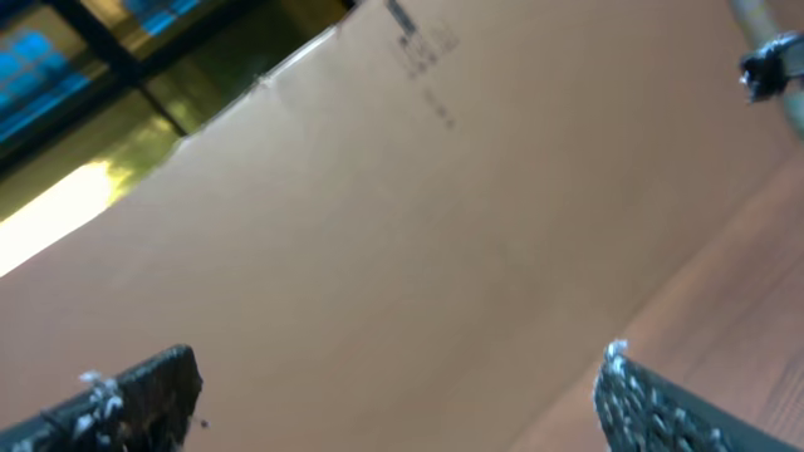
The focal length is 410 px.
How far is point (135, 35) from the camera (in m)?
2.188
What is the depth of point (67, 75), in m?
2.115
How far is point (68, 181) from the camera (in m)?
2.150
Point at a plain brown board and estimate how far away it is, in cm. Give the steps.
Pixel: (397, 244)
Opposite edges: (86, 226), (720, 226)
Span in the image = 720 - 86 = 634 px
Real span ~ 113.6 cm
Distance = focal length * real span / span in the image = 410 * 113.6 / 634 = 73.5 cm
